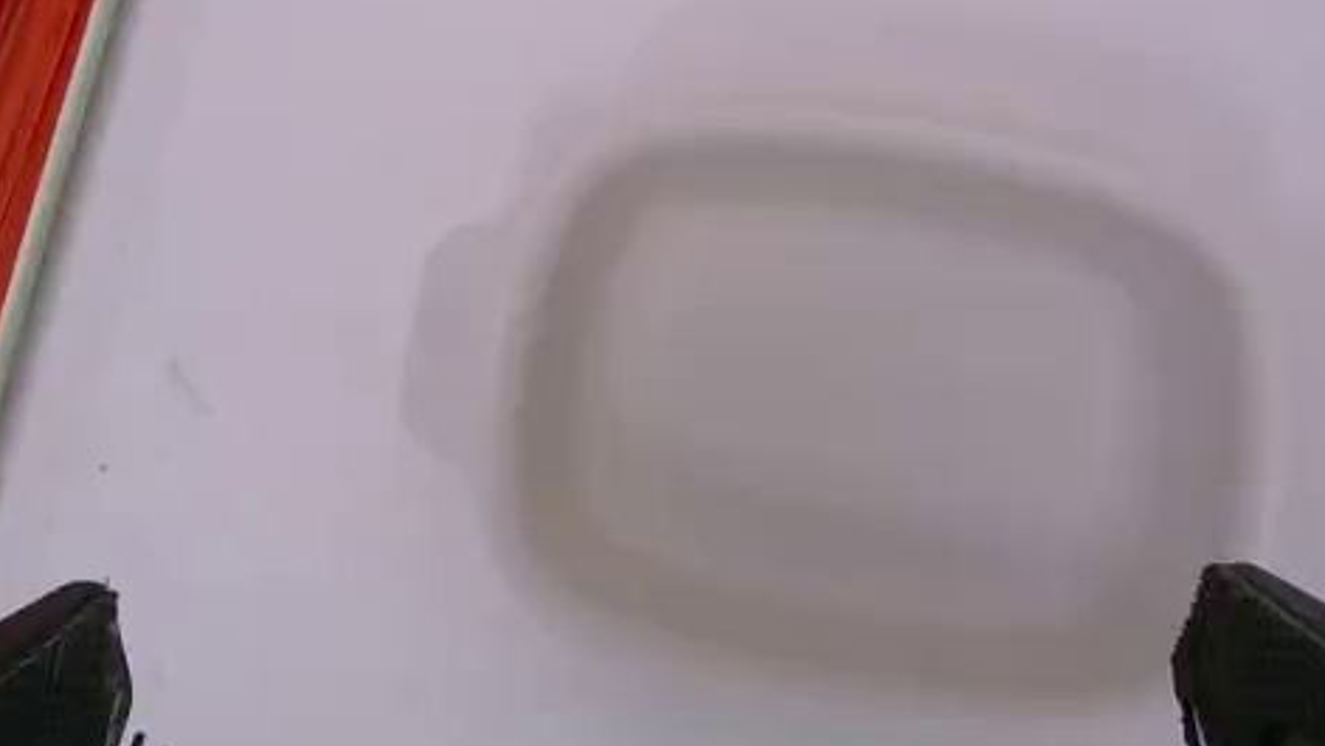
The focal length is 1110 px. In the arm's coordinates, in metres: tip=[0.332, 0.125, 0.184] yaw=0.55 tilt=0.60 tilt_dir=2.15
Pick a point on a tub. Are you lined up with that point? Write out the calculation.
Tub: at (876, 389)
Spot straight below the gripper: (681, 470)
Error right in the image: about 0.055 m
Error up in the image: about 0.023 m
Image right, in the arm's axes = (cos(yaw), sin(yaw)) = (cos(0.55), sin(0.55)) = (0.853, 0.523)
Image up, in the arm's axes = (-sin(yaw), cos(yaw)) = (-0.523, 0.853)
Move = error right * image right + error up * image up = 0.055 * (0.853, 0.523) + 0.023 * (-0.523, 0.853) = (0.035, 0.048) m
New position = tip + move = (0.332, 0.125) + (0.035, 0.048) = (0.367, 0.173) m
Length of the move = sqrt(0.035^2 + 0.048^2) = 0.059 m
Lined up (within 0.02 m)? 0.059 >= 0.02, so no
